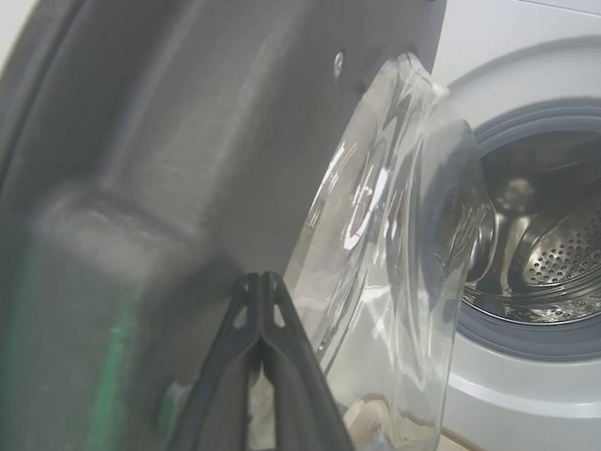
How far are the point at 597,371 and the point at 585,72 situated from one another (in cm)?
35.5

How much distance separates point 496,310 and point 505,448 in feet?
0.683

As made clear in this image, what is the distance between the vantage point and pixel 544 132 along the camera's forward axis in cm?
39.2

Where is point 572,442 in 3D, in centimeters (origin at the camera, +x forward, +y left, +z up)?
(47.0, -35.8, -28.6)

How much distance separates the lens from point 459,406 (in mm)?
536

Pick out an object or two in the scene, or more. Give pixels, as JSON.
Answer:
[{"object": "door", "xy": [158, 153]}]

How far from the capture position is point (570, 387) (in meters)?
0.464

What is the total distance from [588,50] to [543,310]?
330mm

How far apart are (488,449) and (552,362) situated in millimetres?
171

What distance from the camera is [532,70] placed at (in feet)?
1.222

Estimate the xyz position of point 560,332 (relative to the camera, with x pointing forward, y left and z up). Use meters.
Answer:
(0.469, -0.336, -0.139)

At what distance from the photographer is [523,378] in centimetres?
49.0

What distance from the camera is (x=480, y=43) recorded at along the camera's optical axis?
384mm

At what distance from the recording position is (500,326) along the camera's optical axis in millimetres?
494

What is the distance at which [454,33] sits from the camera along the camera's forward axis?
1.286 ft
